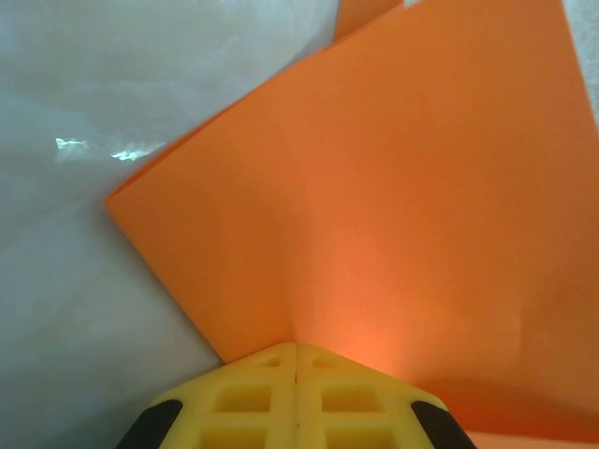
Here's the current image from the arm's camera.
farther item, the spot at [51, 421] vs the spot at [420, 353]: The spot at [420, 353].
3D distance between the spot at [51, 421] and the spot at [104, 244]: 1.2 in.
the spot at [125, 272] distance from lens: 2.5 in.
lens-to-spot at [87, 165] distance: 2.2 in.
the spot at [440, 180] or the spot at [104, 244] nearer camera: The spot at [104, 244].
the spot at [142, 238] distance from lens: 2.5 in.
